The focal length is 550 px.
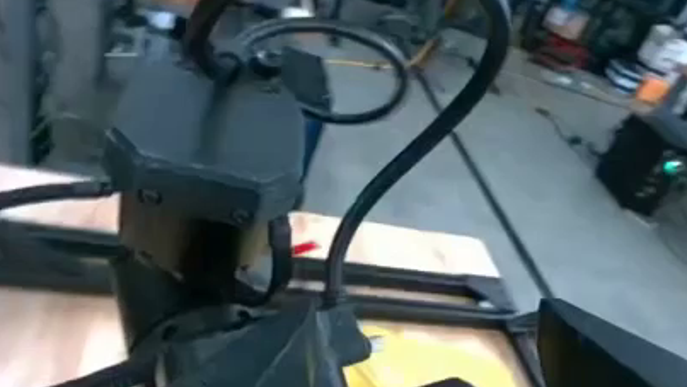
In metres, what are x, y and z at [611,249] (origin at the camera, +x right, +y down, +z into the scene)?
(1.408, 0.294, 2.796)

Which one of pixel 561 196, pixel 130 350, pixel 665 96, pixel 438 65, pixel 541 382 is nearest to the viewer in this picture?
pixel 130 350

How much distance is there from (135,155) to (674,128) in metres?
3.692

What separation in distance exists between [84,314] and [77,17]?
127.9cm

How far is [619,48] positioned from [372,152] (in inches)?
137.15

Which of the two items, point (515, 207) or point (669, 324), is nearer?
point (669, 324)

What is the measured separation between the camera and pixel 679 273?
279.5cm

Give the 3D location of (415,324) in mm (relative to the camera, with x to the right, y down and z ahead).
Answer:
(82, 150, 622)

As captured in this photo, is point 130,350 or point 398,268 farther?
point 398,268

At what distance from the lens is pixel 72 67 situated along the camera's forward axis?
5.385ft

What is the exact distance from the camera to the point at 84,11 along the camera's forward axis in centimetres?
153.6

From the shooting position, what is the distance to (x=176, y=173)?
0.168 m

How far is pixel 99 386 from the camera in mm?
200

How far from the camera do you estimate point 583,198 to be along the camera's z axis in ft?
10.641

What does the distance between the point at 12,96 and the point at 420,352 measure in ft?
4.854

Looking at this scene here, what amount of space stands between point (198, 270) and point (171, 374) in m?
0.037

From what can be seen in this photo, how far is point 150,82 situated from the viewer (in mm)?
183

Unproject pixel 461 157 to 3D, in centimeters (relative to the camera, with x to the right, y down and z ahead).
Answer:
(69.1, -20.7, 322.0)

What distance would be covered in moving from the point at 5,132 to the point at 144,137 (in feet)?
5.887

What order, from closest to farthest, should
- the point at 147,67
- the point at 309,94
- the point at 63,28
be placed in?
the point at 147,67 < the point at 63,28 < the point at 309,94

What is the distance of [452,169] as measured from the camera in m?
3.044

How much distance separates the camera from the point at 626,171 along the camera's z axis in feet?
10.934

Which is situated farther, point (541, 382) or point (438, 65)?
point (438, 65)
